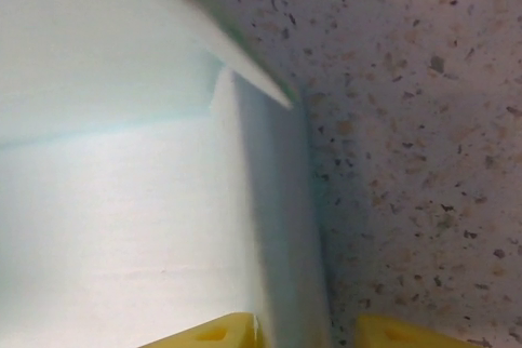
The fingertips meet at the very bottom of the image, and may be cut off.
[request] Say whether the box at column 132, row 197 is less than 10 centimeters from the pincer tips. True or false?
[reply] True
